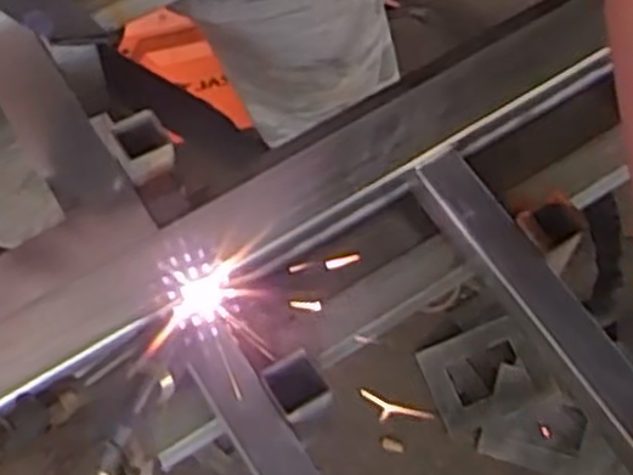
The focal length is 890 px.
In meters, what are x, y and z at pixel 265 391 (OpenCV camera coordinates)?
(-0.019, 0.057, 0.328)

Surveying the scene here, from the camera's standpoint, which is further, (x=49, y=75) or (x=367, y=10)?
(x=367, y=10)

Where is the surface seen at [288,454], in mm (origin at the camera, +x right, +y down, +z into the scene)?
(-10, 78, 321)

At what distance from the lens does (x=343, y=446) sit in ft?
3.514

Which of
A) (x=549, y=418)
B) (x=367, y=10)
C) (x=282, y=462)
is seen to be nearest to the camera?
(x=282, y=462)

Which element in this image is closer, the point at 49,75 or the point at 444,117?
the point at 444,117

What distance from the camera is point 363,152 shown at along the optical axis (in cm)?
36.6

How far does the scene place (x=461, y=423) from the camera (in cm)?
107.5

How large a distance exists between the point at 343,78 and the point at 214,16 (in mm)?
172

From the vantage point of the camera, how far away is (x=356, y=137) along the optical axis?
369 mm

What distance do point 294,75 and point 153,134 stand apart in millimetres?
475

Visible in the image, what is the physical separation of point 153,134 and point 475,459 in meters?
0.799

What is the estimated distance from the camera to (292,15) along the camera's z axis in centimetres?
71.1

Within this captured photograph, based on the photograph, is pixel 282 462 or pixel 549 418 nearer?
pixel 282 462

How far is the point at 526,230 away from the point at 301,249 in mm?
92

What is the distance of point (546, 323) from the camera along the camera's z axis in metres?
0.343

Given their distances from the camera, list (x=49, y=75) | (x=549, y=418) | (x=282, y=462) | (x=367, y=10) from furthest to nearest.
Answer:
(x=549, y=418) → (x=367, y=10) → (x=49, y=75) → (x=282, y=462)

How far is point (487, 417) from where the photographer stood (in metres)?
1.073

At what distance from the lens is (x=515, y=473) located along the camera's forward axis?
1088mm

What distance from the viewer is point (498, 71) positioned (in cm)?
38.8

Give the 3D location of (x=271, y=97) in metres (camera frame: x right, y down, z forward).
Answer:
(-0.044, -0.137, 0.873)

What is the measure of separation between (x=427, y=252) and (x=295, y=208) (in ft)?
0.200

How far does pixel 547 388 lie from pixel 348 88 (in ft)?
1.507
